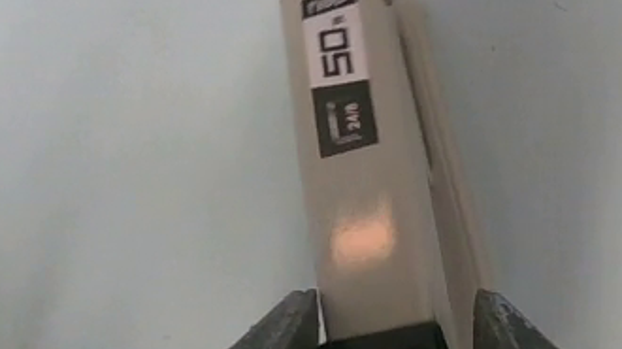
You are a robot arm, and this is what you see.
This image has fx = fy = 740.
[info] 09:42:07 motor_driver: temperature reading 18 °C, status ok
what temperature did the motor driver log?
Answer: 18 °C
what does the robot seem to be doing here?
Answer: reaching to grasp a stapler
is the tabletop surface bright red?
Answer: no, it's a pale grey-blue
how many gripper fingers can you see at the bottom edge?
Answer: there are two gripper fingers in view.
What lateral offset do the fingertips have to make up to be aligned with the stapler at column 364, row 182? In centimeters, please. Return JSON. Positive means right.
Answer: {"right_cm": -0.6}
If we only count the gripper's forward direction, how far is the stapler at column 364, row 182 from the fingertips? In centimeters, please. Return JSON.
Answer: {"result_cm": 2.2}
